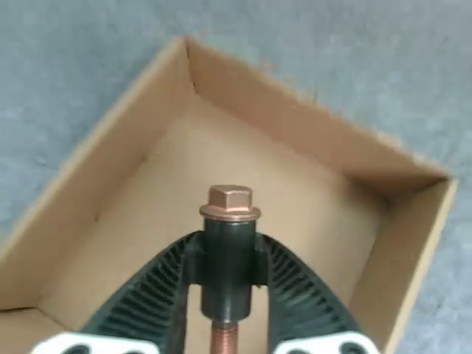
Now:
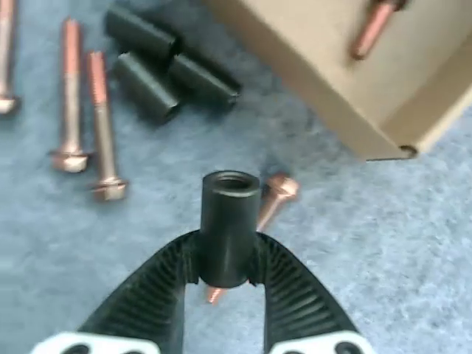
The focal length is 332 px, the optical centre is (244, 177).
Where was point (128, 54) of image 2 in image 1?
out of view
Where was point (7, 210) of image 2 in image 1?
out of view
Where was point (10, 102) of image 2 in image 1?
out of view
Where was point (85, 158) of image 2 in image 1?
out of view
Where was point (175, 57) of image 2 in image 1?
out of view
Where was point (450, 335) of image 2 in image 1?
out of view
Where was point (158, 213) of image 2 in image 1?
out of view
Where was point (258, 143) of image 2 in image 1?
out of view
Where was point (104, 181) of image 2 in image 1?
out of view
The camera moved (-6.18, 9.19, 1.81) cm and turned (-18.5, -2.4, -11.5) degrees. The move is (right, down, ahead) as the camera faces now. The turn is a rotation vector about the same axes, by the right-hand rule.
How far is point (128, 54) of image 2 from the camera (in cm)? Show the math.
Same point in image 1: out of view, so can't triangulate
Estimated depth ≈ 15.8 cm
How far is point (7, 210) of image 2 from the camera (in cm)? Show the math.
Same point in image 1: out of view, so can't triangulate
Estimated depth ≈ 17.2 cm
